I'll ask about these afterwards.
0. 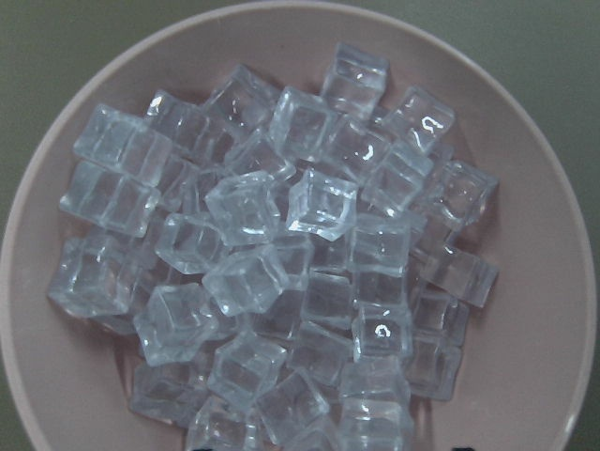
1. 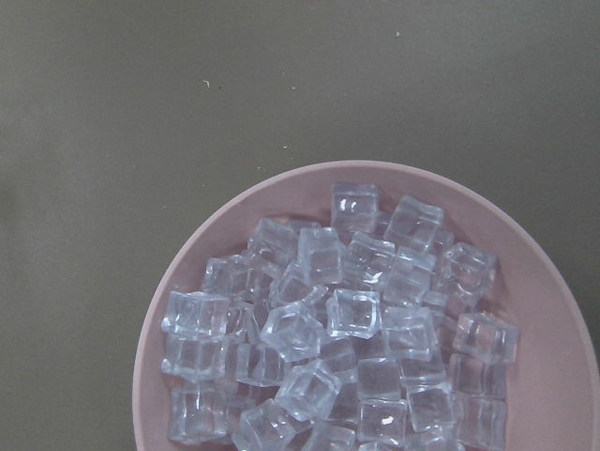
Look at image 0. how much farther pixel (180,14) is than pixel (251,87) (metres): 0.091
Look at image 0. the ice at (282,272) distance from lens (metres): 0.181
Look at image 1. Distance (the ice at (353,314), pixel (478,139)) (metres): 0.172
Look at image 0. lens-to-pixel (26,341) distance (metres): 0.131
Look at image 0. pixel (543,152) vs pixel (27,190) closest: pixel (27,190)
